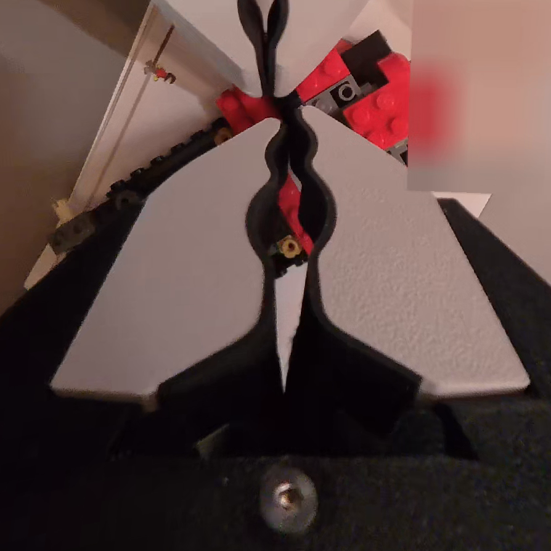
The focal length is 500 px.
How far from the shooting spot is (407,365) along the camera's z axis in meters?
0.07

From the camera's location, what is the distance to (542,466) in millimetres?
61

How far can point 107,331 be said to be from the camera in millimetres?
76

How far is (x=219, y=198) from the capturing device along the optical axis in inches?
3.75

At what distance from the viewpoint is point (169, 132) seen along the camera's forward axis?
16.8 cm

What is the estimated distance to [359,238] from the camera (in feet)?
0.28

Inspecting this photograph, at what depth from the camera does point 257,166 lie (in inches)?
4.03

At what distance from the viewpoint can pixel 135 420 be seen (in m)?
0.07

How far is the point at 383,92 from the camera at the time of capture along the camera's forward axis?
134 mm
